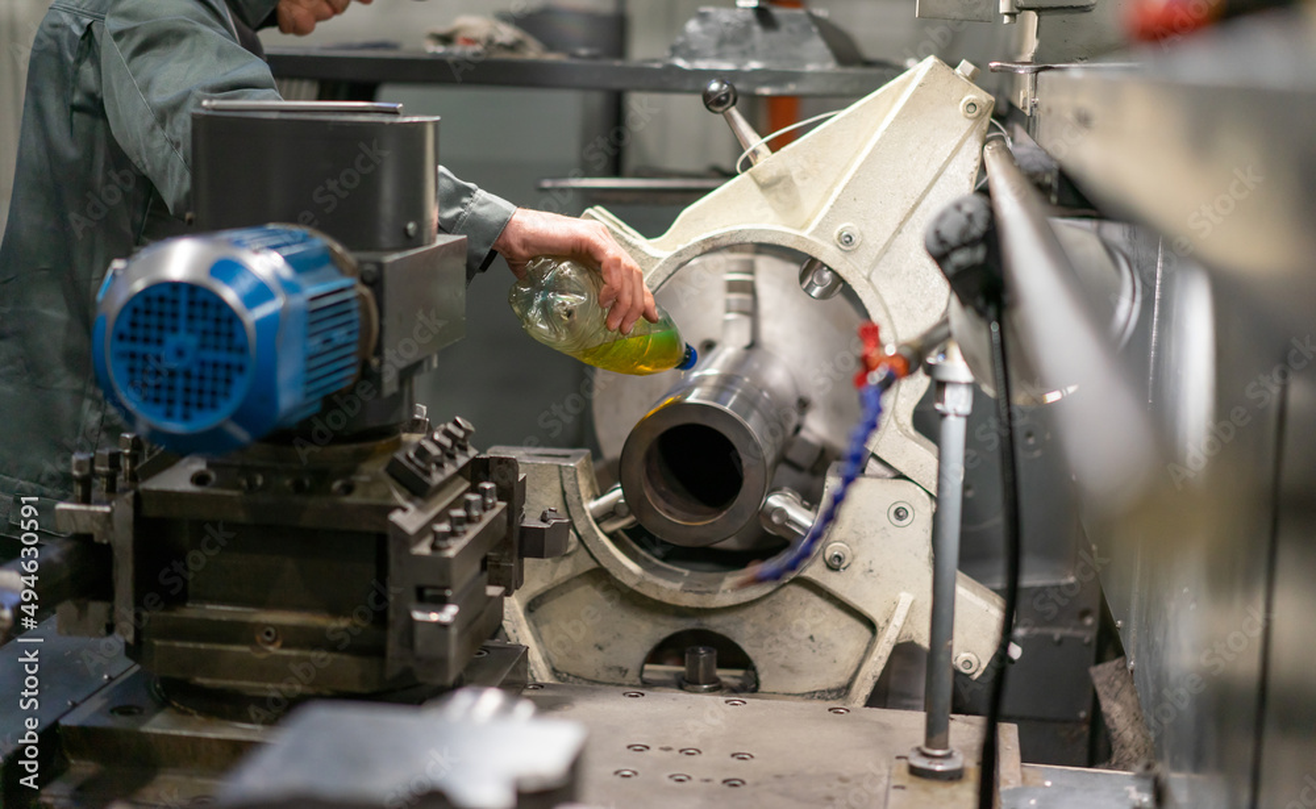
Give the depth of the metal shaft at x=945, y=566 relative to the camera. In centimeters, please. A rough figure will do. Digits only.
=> 220
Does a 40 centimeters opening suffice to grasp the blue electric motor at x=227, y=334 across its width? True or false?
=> true
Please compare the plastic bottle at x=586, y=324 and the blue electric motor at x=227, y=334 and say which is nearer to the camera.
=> blue electric motor
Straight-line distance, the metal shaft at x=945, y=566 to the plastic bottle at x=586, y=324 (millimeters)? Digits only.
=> 863
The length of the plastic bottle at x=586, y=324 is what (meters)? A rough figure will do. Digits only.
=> 0.28
